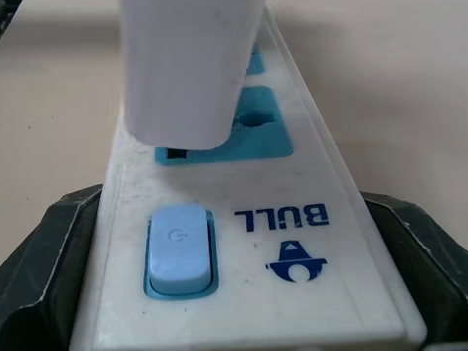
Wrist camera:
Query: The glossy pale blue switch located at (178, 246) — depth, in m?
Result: 0.068 meters
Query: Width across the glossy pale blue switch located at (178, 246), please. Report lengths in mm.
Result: 11 millimeters
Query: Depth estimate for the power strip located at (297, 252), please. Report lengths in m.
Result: 0.068 meters
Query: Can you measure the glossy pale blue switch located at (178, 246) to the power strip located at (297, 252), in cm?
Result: 2.1 centimeters
